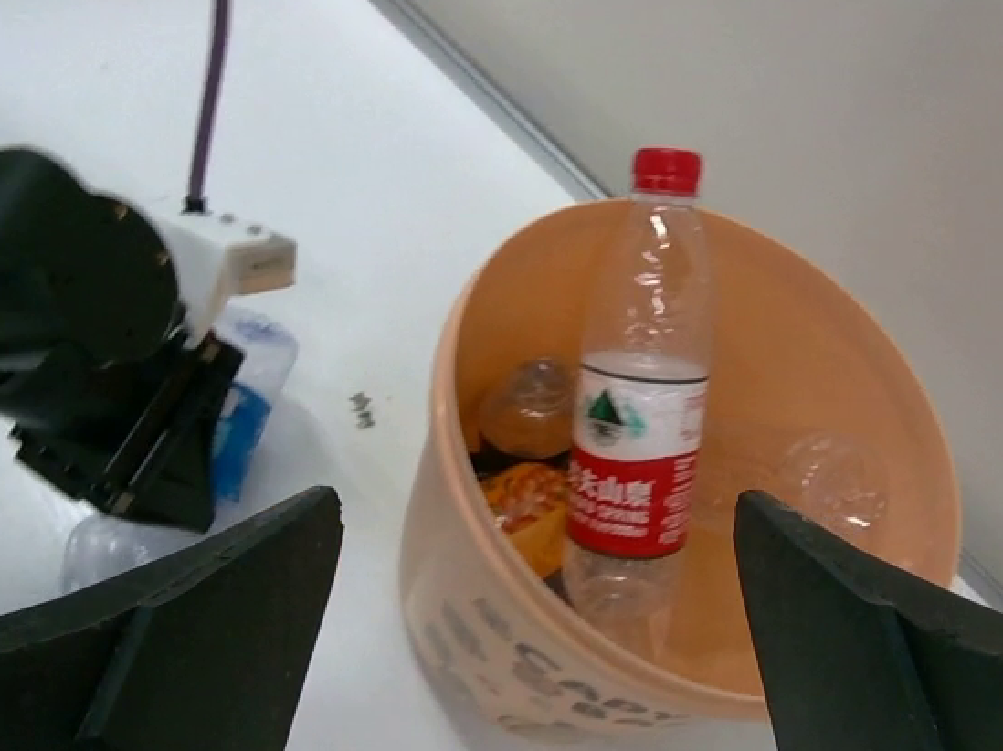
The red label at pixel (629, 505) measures 6 cm across.
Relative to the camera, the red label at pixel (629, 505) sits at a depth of 34 cm.
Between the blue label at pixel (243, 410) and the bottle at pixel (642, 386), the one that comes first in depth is the bottle.
